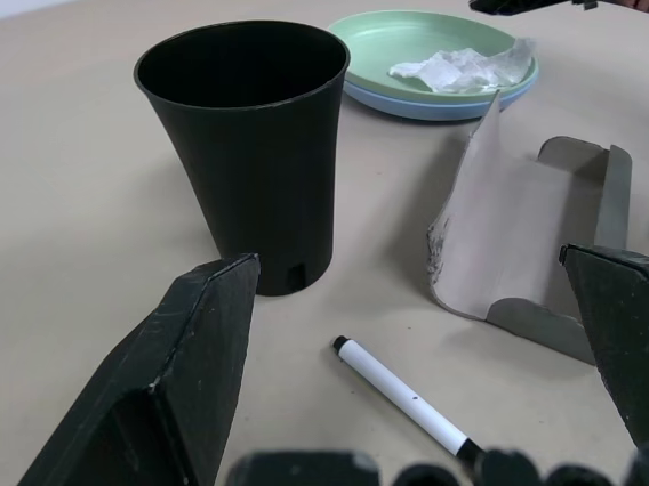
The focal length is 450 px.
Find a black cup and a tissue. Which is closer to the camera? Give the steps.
Black cup: pixel (270, 106), depth ≈ 15.0 cm
Tissue: pixel (463, 70), depth ≈ 38.7 cm
Depths: 15.0 < 38.7
Closer: black cup
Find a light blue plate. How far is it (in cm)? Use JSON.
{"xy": [413, 110], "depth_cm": 33.3}
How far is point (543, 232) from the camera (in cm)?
25.9
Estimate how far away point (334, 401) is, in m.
0.19
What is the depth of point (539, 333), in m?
0.21
